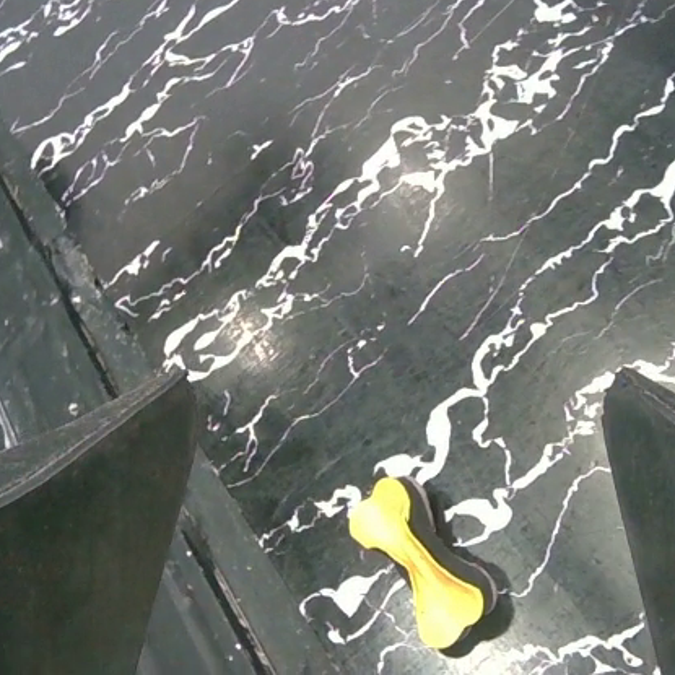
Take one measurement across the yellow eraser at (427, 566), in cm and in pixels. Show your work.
True size ≈ 7.2 cm
Edges: (374, 488), (469, 628)
Size in pixels = √((469 - 374)² + (628 - 488)²) = 169 px
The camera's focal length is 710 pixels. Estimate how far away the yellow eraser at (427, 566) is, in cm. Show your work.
Distance from the camera = focal length × true size / size in pixels = 710 × 7.2 / 169 = 30.2 cm
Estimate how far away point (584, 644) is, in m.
0.297
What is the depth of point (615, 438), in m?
0.140
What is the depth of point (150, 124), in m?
0.484
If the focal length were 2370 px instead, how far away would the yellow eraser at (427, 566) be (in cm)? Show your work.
Distance from the camera = focal length × true size / size in pixels = 2370 × 7.2 / 169 = 101.0 cm
